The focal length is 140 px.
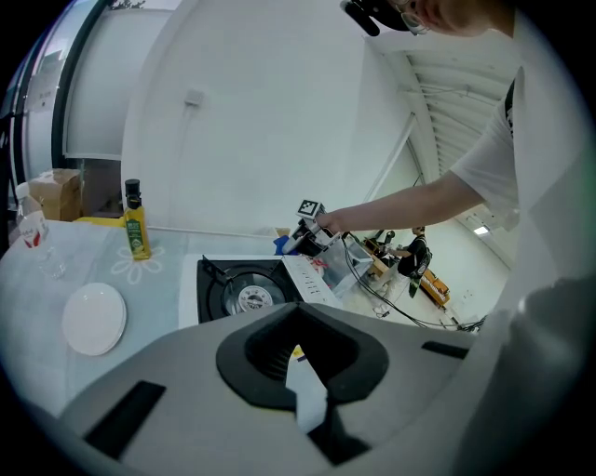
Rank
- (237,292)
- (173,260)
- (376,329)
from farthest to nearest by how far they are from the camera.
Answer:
1. (173,260)
2. (237,292)
3. (376,329)

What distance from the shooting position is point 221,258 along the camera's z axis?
0.298 metres

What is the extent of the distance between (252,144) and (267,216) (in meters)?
0.582

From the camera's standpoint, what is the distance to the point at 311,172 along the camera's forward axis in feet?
3.699

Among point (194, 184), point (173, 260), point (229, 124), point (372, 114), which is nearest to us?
point (173, 260)

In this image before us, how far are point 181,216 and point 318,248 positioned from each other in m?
0.997

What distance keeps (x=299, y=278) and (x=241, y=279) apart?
0.150 metres

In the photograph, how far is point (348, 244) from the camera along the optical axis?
185.9cm

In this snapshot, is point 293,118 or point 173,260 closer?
point 173,260

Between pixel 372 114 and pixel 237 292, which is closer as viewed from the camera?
pixel 237 292

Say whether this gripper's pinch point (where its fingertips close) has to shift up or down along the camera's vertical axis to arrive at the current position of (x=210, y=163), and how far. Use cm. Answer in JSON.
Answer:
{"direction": "up", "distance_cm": 50.7}

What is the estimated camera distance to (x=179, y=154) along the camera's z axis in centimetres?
62.2

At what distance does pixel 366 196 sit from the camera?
170.0cm

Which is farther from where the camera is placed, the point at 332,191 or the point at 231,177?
the point at 332,191

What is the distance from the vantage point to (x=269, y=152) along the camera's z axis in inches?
34.76

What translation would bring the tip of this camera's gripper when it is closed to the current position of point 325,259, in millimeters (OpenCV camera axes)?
(347, 257, 1587)

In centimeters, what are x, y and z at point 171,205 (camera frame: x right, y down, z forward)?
(-85.3, -19.8, 76.3)

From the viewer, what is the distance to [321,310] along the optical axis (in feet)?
0.300

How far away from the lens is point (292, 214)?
1.313 m

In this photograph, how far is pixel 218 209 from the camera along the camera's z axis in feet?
3.134

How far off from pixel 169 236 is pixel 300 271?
1.449 ft

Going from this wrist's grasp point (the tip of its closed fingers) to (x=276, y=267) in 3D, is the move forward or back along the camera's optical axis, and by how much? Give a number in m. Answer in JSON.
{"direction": "forward", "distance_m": 0.248}

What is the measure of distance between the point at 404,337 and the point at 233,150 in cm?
103.3

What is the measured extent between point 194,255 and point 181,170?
77.5cm

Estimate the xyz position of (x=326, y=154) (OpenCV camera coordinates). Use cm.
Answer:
(25.1, -68.0, 108.0)

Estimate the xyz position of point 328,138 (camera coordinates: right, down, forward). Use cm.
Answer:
(25.5, -78.5, 98.8)

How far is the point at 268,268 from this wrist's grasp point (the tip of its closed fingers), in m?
0.247
